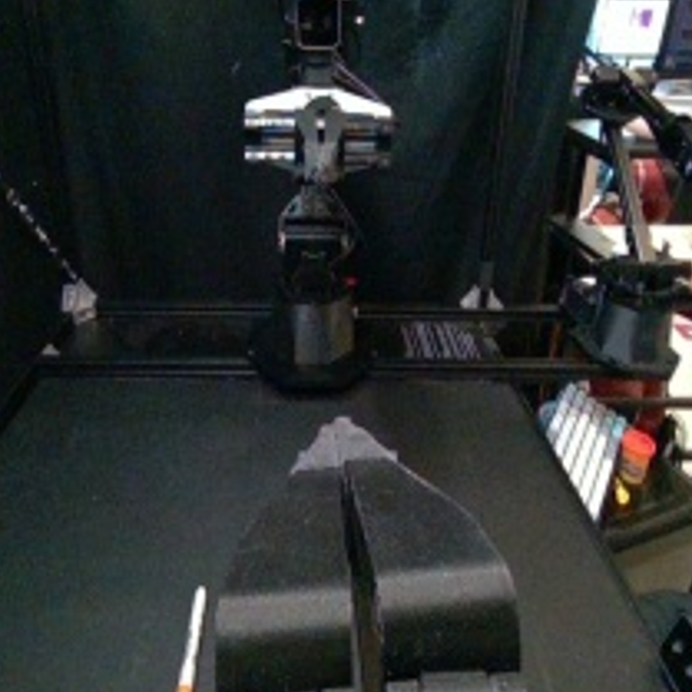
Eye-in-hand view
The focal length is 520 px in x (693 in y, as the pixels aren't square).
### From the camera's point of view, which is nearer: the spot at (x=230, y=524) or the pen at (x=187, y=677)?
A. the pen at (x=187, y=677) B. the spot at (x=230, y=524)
A. the pen at (x=187, y=677)

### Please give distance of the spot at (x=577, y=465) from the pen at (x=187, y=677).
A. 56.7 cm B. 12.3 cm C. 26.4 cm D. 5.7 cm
A. 56.7 cm

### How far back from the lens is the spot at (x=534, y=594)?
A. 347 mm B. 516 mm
B. 516 mm

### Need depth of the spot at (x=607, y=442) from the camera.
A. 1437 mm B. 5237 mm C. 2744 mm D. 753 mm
D. 753 mm

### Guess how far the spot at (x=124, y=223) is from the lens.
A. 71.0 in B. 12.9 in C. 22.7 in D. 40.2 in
D. 40.2 in

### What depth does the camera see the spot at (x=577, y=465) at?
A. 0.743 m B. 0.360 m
A. 0.743 m

